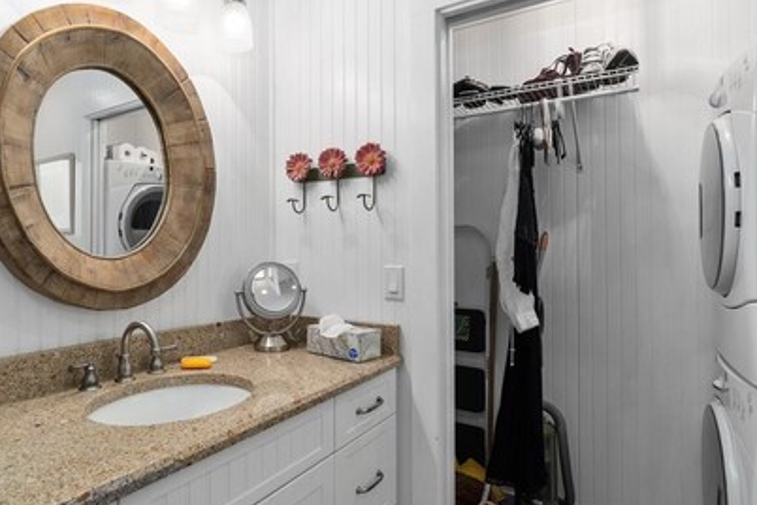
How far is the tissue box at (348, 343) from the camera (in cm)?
168.3
